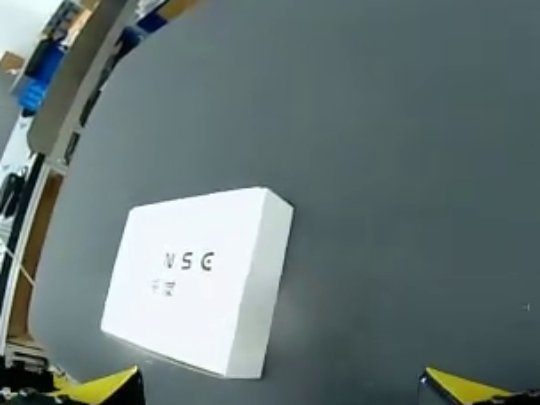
Q: From this vantage point, how far off is the spot at pixel column 448, row 169?
A: 23.1 cm
Q: Which is at a greater distance from the camera, the spot at pixel column 359, row 272 or the spot at pixel column 482, row 400?
A: The spot at pixel column 359, row 272
Q: closest to cam between the spot at pixel column 304, row 171 and the spot at pixel column 414, row 103?
A: The spot at pixel column 414, row 103
Q: which one closer to camera, the spot at pixel column 23, row 345 or the spot at pixel column 212, row 398?
A: The spot at pixel column 212, row 398
Q: I want to know how far the spot at pixel column 23, row 345 is from the spot at pixel column 482, row 400.
A: 176.0 cm
Q: Measure the spot at pixel column 304, row 171 to the spot at pixel column 359, row 272, straight line.
A: 10.5 cm
